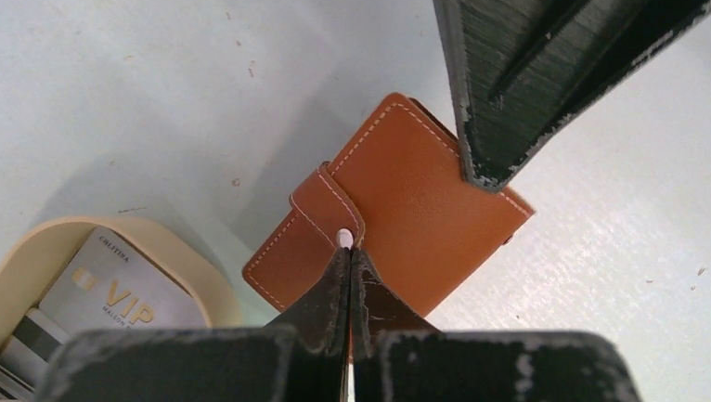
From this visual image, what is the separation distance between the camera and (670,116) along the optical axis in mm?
195

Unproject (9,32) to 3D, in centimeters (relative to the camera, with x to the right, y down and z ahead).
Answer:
(-18.3, -8.9, 21.2)

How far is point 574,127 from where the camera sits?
197 millimetres

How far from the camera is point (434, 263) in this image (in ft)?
0.507

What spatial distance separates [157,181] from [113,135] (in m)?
0.034

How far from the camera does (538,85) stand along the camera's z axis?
111mm

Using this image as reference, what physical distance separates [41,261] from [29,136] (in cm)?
7.4

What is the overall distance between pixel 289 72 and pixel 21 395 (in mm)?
208

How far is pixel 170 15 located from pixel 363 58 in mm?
103

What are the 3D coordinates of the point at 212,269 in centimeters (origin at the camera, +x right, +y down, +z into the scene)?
(-7.0, 3.3, 19.3)

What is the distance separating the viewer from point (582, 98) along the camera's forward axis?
11.1 cm

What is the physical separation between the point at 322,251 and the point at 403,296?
0.038m

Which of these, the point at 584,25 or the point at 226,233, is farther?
the point at 226,233

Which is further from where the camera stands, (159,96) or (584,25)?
(159,96)

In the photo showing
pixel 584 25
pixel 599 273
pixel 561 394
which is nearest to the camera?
pixel 561 394

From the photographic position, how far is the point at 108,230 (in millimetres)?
193

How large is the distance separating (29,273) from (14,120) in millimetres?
88

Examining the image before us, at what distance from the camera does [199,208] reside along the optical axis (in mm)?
206

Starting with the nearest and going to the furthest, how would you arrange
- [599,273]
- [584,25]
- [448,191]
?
[584,25], [448,191], [599,273]

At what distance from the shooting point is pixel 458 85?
0.114m

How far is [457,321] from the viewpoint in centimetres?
19.9

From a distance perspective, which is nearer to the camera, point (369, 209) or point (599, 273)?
point (369, 209)

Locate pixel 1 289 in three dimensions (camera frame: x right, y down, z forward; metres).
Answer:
(-0.156, 0.039, 0.173)
